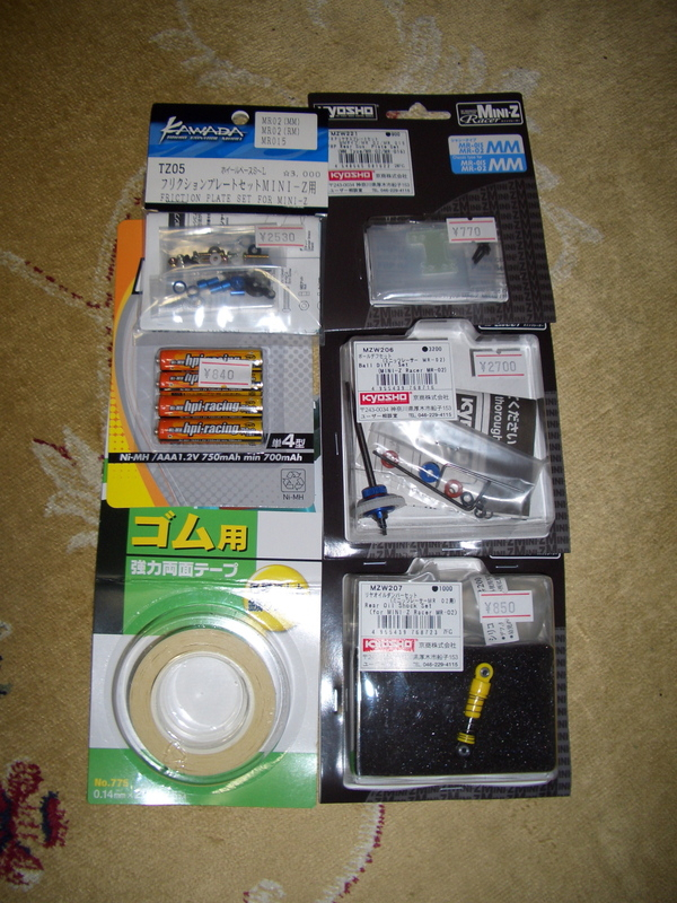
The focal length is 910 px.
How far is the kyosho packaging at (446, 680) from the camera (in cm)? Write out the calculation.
Edge pixels: (321, 679), (565, 679)
Real size: about 9.9 cm
Size in pixels = 565 - 321 = 244 px
Distance from the camera = focal length * real size / size in pixels = 910 * 9.9 / 244 = 36.9 cm
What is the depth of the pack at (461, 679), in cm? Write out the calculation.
Edge pixels: (321, 679), (566, 679)
Real size: about 9.9 cm
Size in pixels = 566 - 321 = 245 px
Distance from the camera = focal length * real size / size in pixels = 910 * 9.9 / 245 = 36.8 cm
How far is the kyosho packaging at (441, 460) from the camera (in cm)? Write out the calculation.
Edge pixels: (321, 438), (561, 438)
Real size: about 10.1 cm
Size in pixels = 561 - 321 = 240 px
Distance from the camera = focal length * real size / size in pixels = 910 * 10.1 / 240 = 38.3 cm
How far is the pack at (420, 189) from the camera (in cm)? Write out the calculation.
Edge pixels: (323, 226), (543, 224)
Real size: about 10.0 cm
Size in pixels = sqrt((543 - 323)^2 + (226 - 224)^2) = 220 px
Distance from the camera = focal length * real size / size in pixels = 910 * 10.0 / 220 = 41.4 cm
